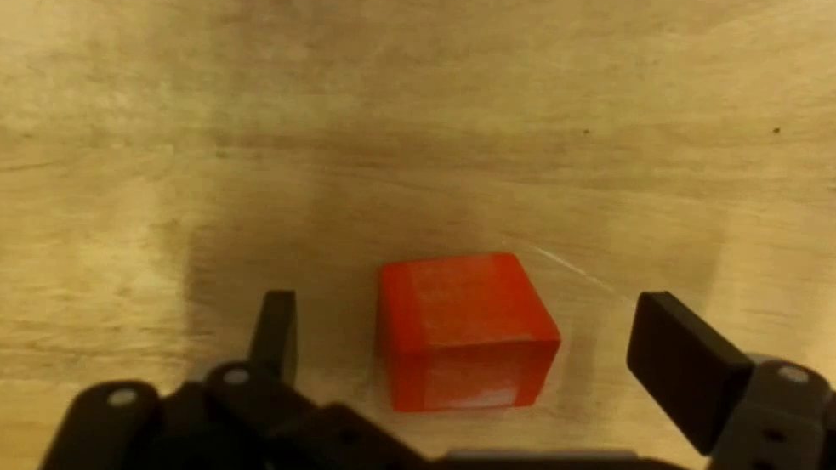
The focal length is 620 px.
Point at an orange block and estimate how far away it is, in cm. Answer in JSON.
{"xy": [467, 332], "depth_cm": 15.0}
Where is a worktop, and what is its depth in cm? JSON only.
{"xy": [63, 181], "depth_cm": 17.2}
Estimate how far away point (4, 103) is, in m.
0.17
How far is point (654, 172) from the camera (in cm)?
17.9
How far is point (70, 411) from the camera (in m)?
0.10
